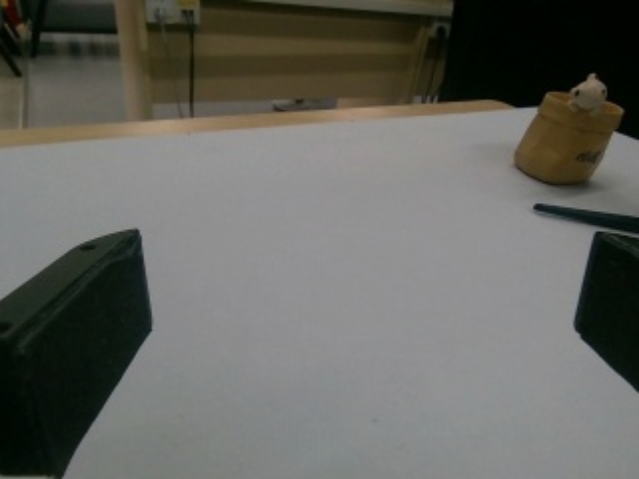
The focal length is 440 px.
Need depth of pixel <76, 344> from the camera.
Roughly 67 millimeters.
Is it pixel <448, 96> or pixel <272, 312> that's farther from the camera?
Pixel <448, 96> is further.
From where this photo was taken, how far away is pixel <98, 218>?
It's 297 millimeters away.
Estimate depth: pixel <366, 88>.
1934 millimeters.
